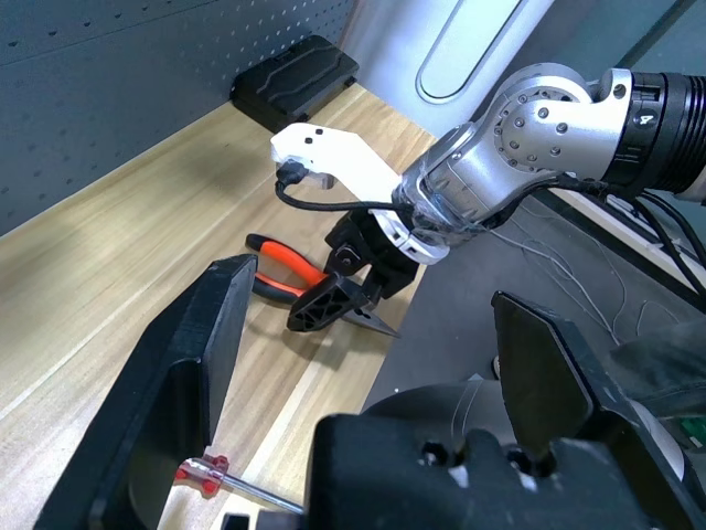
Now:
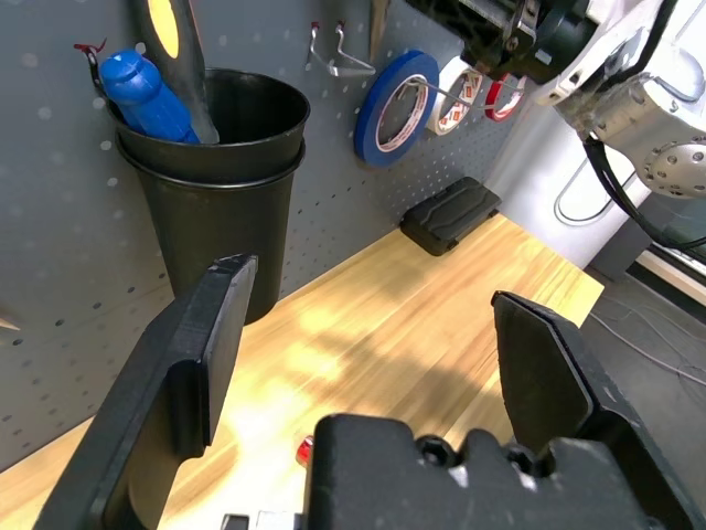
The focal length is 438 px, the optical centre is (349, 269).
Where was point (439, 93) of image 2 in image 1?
out of view
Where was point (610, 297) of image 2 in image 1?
hidden
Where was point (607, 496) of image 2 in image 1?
on the gripper
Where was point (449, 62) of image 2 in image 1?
out of view
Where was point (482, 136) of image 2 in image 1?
out of view
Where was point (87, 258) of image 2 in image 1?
out of view
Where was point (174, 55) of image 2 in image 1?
out of view
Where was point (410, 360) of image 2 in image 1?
hidden
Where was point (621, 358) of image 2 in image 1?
[482, 242]
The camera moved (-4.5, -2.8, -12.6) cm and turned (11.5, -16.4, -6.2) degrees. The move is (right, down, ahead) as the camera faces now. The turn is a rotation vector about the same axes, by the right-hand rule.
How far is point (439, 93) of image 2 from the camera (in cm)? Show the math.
Match in image 1: out of view, so can't triangulate
Depth: about 44.5 cm
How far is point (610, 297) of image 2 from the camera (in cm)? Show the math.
Match in image 1: hidden, so can't triangulate
Depth: about 152.6 cm
